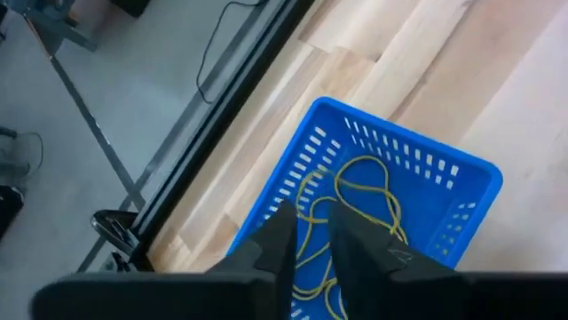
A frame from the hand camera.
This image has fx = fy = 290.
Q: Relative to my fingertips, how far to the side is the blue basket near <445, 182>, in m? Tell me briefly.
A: My estimate is 0.089 m right.
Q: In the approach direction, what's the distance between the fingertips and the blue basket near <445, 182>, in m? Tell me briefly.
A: Approx. 0.067 m.
